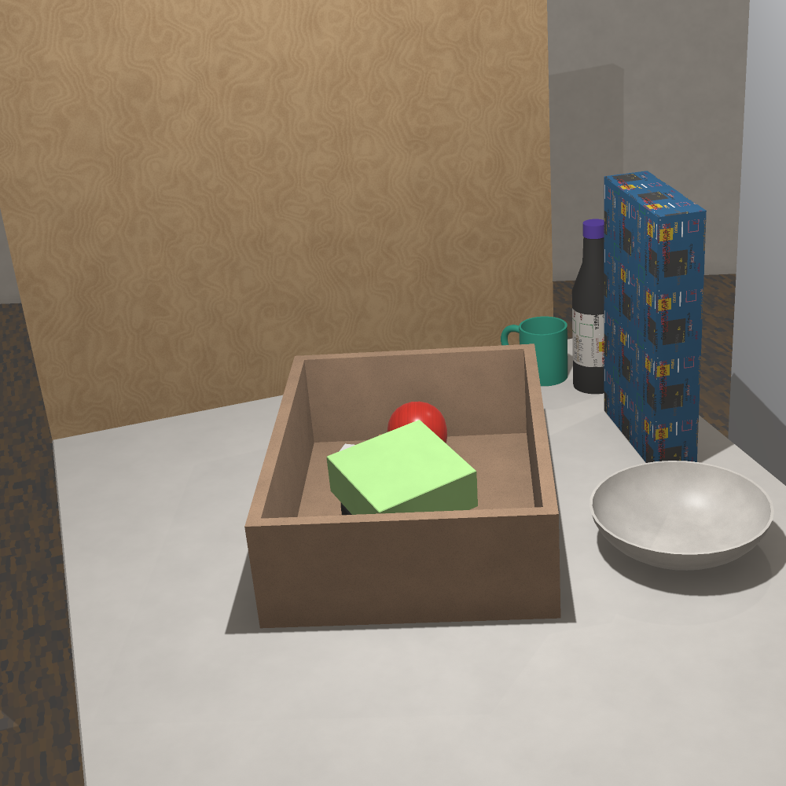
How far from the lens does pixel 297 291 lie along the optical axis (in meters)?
1.86

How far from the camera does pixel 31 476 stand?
135.15 inches

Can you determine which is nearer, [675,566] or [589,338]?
[675,566]

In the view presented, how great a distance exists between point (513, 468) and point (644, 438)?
0.524ft

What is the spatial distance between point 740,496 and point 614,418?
0.865 feet

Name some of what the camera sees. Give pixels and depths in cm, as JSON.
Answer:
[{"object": "bottle", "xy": [589, 313], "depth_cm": 158.1}]

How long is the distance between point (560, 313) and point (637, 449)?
109.38 inches

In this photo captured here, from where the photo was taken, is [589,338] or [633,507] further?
[589,338]

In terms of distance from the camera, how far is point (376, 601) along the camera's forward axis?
1195mm

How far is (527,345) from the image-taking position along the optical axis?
149.7cm

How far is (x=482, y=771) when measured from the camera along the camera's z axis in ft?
3.32

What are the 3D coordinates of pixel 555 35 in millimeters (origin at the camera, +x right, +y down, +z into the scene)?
(551, -1213, 4111)

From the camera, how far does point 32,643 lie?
2.72m

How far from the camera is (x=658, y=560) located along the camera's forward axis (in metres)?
1.21

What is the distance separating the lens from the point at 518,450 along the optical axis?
149.9 centimetres

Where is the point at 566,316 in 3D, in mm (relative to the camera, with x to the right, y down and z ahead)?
(599, -265, 4187)

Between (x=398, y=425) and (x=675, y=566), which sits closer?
(x=675, y=566)

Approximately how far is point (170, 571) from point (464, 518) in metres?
0.36
